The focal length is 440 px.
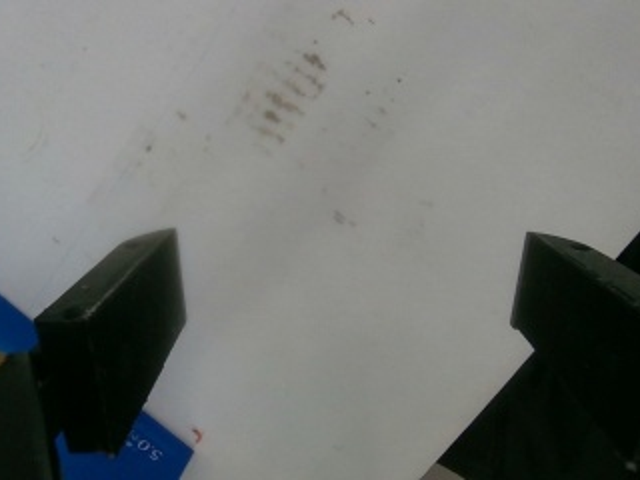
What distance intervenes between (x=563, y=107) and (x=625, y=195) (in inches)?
2.82

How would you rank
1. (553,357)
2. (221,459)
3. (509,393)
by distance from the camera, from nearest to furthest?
(553,357), (221,459), (509,393)

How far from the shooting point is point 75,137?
292 mm

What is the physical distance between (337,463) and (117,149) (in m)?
0.270

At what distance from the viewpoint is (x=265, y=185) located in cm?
29.3

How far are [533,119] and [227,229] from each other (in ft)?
0.705

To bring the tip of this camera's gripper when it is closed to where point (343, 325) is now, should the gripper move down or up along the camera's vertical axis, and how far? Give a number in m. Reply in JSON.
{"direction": "down", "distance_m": 0.051}

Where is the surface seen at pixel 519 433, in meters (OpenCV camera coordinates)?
(0.192, 0.186, 0.422)

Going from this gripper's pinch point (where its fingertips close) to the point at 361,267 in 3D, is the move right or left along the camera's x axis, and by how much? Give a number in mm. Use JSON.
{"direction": "right", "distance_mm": 22}

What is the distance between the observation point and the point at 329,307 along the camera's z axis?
30.1cm

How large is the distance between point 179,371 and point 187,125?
0.567 ft

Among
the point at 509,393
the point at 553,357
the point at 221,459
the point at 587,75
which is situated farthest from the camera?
the point at 509,393

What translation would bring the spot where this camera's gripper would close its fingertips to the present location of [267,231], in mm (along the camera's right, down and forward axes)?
(-42, -14, 182)

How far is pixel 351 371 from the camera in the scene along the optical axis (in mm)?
305

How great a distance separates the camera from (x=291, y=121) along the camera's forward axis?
288 mm

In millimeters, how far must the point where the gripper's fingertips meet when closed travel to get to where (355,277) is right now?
186

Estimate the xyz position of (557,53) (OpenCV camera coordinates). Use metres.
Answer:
(0.152, -0.120, 0.281)

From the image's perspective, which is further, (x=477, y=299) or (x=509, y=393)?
(x=509, y=393)

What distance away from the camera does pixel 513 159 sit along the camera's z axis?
0.289 metres

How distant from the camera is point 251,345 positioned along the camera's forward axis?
305 mm

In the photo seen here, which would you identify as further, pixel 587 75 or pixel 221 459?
pixel 221 459

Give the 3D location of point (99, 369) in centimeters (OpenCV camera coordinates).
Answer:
(-3.6, 2.1, 6.9)

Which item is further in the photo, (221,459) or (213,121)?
(221,459)

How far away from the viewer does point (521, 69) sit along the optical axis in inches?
11.13

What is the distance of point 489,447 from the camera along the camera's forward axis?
426 mm

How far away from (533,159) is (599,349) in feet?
0.784
